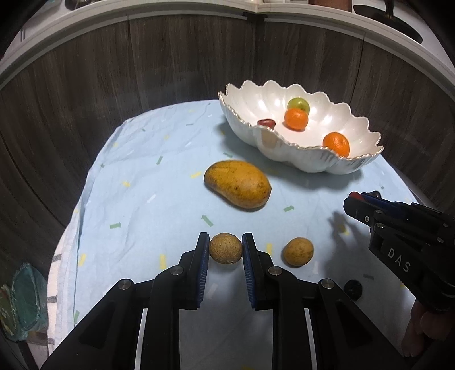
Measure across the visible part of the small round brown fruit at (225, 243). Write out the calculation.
True size ≈ 2.1 cm
Opposite edges: (225, 232), (225, 264)
Size in the image = 264 - 232 = 32 px
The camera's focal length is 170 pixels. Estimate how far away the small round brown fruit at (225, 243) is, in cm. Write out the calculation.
Depth = focal length * true size / size in the image = 170 * 2.1 / 32 = 11.2 cm
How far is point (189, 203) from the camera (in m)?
0.184
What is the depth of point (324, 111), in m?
0.308
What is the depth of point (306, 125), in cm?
28.1
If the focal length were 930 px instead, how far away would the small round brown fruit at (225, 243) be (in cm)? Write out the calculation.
Depth = focal length * true size / size in the image = 930 * 2.1 / 32 = 61.0 cm
